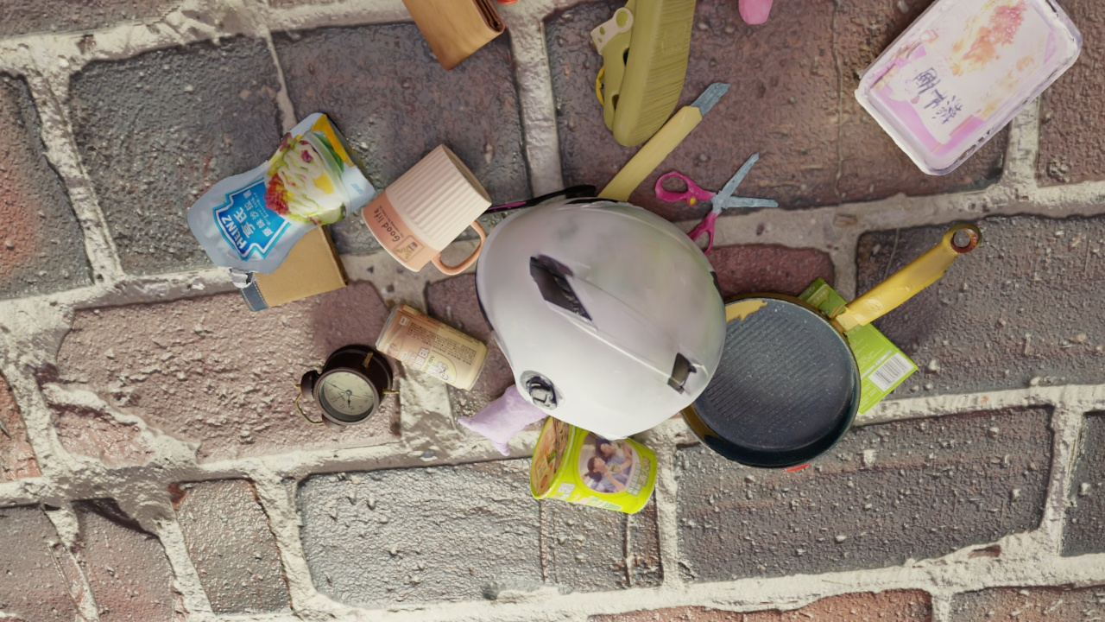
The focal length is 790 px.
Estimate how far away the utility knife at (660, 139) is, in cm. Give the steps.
Opposite edges: (719, 82), (609, 199)
Real size across the line of sight ≈ 16.4 cm
Apparent size = sqrt((719 - 609)^2 + (199 - 82)^2) = 161 px
Distance from the camera = focal length * real size / apparent size = 790 * 16.4 / 161 = 80.5 cm
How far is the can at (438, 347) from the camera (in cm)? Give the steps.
Opposite edges: (384, 324), (481, 371)
Real size across the line of sight ≈ 12.0 cm
Apparent size = sqrt((481 - 384)^2 + (371 - 324)^2) = 108 px
Distance from the camera = focal length * real size / apparent size = 790 * 12.0 / 108 = 87.8 cm
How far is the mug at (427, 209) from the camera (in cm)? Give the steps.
Opposite edges: (390, 255), (480, 182)
Real size across the line of sight ≈ 11.8 cm
Apparent size = sqrt((480 - 390)^2 + (255 - 182)^2) = 116 px
Distance from the camera = focal length * real size / apparent size = 790 * 11.8 / 116 = 80.4 cm
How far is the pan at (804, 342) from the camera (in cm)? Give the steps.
Opposite edges: (956, 224), (784, 468)
Real size across the line of sight ≈ 30.7 cm
Apparent size = sqrt((956 - 784)^2 + (468 - 224)^2) = 299 px
Distance from the camera = focal length * real size / apparent size = 790 * 30.7 / 299 = 81.1 cm
